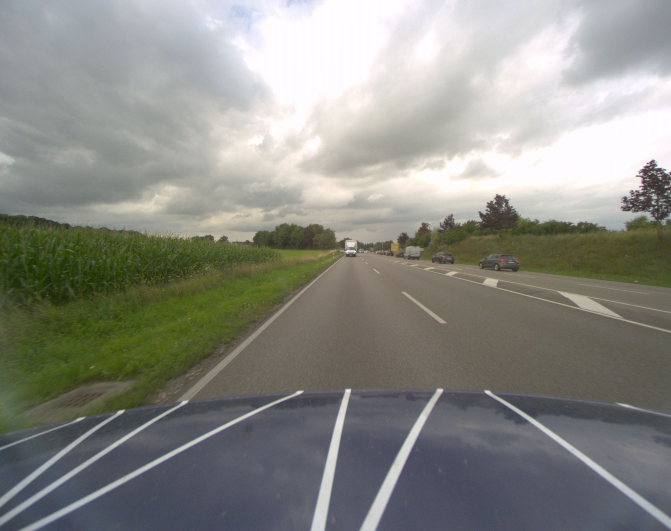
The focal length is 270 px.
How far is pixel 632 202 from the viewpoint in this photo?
1790 cm

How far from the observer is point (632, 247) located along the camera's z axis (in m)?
19.1

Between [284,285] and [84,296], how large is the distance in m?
6.23

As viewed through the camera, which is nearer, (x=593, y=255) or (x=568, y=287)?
(x=568, y=287)

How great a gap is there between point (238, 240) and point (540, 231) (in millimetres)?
40231

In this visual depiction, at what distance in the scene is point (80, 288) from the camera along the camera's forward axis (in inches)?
284

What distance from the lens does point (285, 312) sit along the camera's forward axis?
755 cm

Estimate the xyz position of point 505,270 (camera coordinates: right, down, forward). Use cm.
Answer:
(1327, 34, 2048)

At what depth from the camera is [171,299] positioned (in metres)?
8.84

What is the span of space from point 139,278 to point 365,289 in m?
7.79

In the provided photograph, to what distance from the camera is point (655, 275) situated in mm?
15472

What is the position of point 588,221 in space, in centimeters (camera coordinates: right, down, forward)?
(2919, -504, 2958)

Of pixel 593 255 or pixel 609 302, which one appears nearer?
pixel 609 302

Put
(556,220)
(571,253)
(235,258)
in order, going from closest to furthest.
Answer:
1. (235,258)
2. (571,253)
3. (556,220)

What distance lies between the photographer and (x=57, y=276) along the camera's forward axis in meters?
6.52

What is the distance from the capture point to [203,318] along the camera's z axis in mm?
7121

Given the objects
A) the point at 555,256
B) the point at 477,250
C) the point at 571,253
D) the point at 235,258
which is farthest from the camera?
the point at 477,250

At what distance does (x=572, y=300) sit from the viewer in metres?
8.26

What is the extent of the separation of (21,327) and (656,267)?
27.7 meters

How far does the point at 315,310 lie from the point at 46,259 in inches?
264

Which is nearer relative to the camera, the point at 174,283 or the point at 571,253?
the point at 174,283

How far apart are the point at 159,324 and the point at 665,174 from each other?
99.0 ft

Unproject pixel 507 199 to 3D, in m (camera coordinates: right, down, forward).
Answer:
(24.84, -9.46, 37.49)
